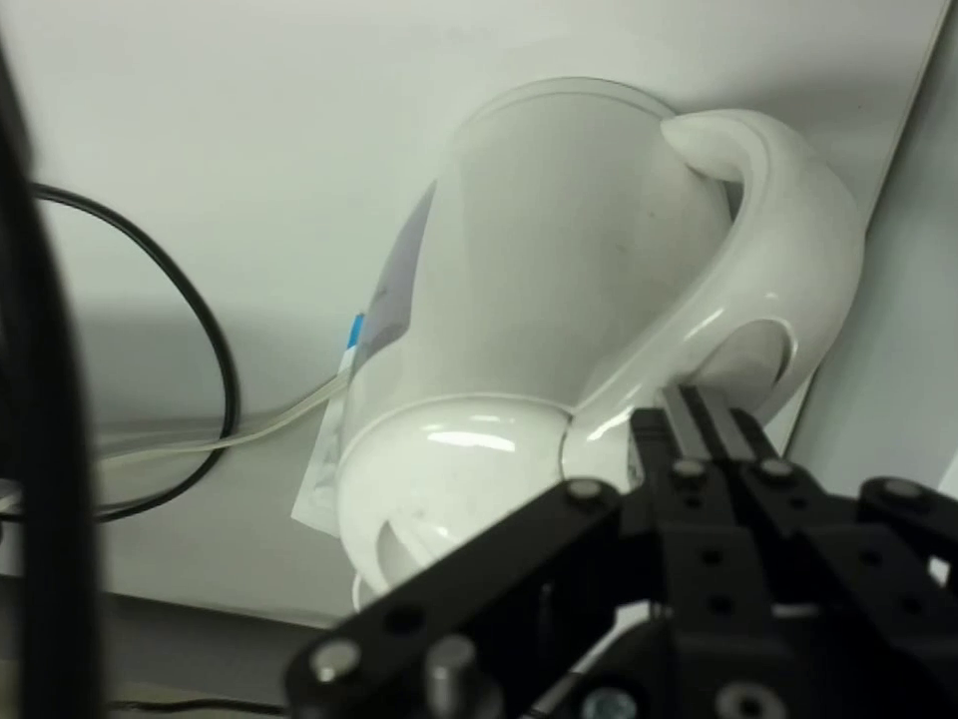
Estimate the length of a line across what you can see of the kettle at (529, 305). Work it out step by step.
Actual span ≈ 14.5 cm
Endpoints: (351, 380), (838, 178)
Span in pixels = √((838 - 351)² + (380 - 178)²) = 527 px
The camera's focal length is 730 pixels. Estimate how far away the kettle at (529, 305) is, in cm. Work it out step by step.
Depth = focal length · actual span / span in pixels = 730 · 14.5 / 527 = 20.1 cm
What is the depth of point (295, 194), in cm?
40.1
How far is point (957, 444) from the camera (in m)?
0.27
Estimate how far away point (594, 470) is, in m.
0.18
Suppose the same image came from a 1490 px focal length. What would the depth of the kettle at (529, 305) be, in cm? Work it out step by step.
Depth = focal length · actual span / span in pixels = 1490 · 14.5 / 527 = 41.0 cm
